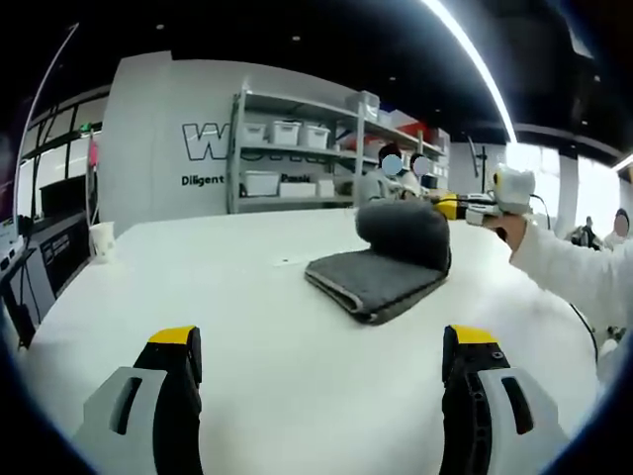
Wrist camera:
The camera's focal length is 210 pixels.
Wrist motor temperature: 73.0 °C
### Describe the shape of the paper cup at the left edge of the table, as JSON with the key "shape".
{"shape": "tapered cylinder"}

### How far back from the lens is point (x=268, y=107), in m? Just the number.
2.11

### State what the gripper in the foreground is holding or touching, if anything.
Nothing

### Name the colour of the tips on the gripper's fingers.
Yellow and black

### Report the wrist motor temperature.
The wrist motor temperature is 73.0 °C.

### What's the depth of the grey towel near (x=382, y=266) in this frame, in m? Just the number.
0.33

